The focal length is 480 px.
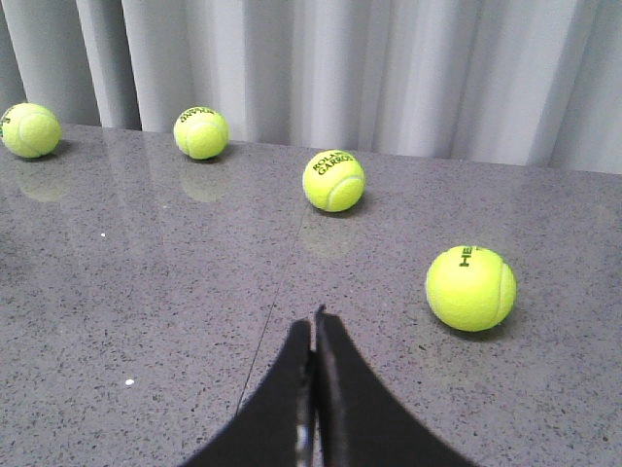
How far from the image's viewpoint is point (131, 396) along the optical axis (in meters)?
0.325

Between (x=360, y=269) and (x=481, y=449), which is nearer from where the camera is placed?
(x=481, y=449)

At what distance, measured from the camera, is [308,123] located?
0.690 meters

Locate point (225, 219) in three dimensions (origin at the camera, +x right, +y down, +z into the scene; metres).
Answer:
(-0.088, -0.003, 0.514)

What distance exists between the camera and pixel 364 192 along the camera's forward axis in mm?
576

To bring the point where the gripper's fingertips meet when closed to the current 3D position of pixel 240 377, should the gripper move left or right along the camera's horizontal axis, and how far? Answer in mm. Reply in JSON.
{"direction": "left", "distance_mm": 51}

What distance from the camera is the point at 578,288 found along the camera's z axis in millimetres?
434

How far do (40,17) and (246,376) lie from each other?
0.612m

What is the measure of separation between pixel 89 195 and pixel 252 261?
0.231m

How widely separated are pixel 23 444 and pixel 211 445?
0.296m

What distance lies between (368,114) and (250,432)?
25.33 inches

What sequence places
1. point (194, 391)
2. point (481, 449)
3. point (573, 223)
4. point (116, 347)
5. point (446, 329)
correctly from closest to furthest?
1. point (481, 449)
2. point (194, 391)
3. point (116, 347)
4. point (446, 329)
5. point (573, 223)

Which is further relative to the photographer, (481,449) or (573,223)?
(573,223)

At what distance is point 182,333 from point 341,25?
16.63 inches

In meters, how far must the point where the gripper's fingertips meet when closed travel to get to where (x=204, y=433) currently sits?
0.223

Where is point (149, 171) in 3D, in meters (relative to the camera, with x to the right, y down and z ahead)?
(-0.200, -0.064, 0.605)

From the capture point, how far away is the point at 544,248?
486 millimetres

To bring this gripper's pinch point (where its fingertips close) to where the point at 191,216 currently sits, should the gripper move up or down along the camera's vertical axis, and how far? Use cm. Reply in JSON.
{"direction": "up", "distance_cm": 3.8}

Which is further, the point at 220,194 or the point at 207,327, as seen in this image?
the point at 220,194

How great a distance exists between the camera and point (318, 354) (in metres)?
0.094

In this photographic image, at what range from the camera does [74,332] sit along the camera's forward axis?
0.372 m

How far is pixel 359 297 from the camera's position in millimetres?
414

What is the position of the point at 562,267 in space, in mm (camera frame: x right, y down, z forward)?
(243, 43, 461)

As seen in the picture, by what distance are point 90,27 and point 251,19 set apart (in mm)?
225

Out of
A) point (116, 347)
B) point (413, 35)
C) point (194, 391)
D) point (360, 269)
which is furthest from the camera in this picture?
point (413, 35)

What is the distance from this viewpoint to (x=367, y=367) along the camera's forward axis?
3.49 inches

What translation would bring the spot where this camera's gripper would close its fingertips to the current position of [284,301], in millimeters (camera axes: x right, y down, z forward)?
(-23, 35, 291)
